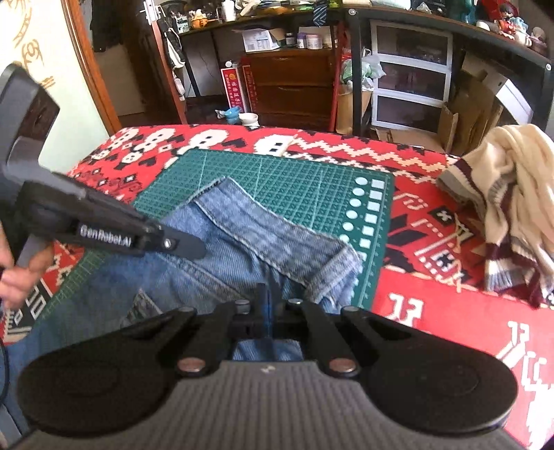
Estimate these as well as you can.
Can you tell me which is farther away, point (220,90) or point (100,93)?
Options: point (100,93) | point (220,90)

point (220,90)

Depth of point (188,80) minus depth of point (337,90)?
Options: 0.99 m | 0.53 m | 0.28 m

0.53 m

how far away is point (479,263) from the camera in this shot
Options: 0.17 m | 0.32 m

0.17 m

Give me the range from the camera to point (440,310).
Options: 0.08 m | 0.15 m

0.15 m

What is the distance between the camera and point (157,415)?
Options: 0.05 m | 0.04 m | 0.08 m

0.04 m

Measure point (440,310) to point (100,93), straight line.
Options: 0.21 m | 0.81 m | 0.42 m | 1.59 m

1.59 m

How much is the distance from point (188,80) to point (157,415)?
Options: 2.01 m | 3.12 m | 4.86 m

2.01 m

